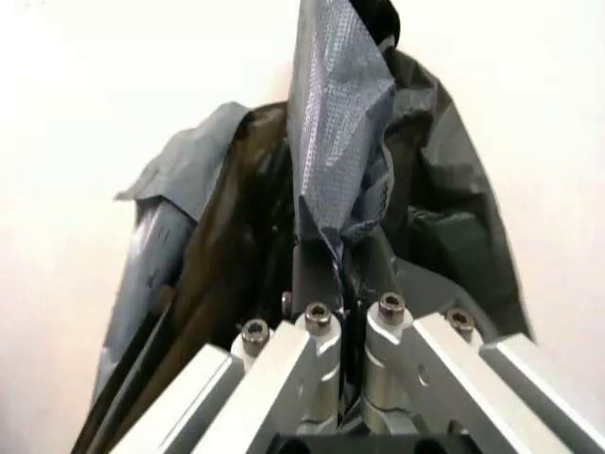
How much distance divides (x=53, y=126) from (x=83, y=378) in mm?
297

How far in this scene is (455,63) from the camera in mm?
295

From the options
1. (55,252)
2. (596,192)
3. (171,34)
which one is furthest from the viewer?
(55,252)

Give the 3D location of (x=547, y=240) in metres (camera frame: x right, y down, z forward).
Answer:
(0.236, 0.008, 0.286)

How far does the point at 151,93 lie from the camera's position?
1.305ft

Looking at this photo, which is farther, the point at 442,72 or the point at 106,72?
the point at 106,72

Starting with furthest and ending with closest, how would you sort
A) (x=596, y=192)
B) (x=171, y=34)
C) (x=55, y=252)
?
(x=55, y=252) → (x=171, y=34) → (x=596, y=192)

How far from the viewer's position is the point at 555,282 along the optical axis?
0.288 meters

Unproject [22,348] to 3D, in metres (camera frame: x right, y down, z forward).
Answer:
(-0.474, 0.153, 0.522)

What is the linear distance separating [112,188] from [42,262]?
7.05 inches

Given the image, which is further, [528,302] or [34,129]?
[34,129]

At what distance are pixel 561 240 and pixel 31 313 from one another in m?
0.731

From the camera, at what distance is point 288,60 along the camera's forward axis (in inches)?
13.39

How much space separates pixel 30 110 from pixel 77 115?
0.301 feet

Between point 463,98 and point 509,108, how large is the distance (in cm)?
4.1

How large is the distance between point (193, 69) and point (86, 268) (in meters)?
0.283

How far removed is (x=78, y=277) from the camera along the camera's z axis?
1.536 feet

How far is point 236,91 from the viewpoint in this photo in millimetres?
364

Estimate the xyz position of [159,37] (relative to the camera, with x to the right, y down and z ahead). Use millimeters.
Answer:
(-177, -183, 387)

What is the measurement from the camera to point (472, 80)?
292mm

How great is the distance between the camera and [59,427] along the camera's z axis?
51.6 centimetres

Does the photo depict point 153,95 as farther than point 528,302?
Yes

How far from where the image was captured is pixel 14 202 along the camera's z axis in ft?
1.609
